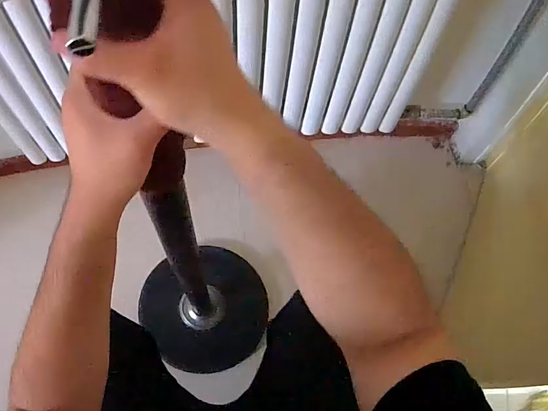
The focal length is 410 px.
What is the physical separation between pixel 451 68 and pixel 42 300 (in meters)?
1.227

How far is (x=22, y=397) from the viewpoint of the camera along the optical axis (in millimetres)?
294

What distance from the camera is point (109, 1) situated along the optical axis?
0.195m

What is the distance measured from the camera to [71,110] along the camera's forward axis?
0.842ft

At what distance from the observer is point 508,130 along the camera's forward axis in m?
1.108

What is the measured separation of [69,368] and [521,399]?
51.44 inches

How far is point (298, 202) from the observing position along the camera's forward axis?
0.270m

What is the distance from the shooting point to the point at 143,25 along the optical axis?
0.662ft

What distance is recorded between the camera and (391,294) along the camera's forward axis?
0.309 metres

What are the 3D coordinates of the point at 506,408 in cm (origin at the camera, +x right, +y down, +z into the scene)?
(75.6, 57.5, 99.4)

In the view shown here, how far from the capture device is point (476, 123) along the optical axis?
1.184m

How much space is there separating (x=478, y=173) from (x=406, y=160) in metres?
0.287

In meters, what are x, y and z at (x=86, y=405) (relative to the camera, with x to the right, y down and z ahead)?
(-0.168, 0.187, 0.317)

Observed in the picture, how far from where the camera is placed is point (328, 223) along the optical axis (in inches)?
10.98

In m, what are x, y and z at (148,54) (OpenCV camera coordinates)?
(-0.065, -0.084, 0.206)
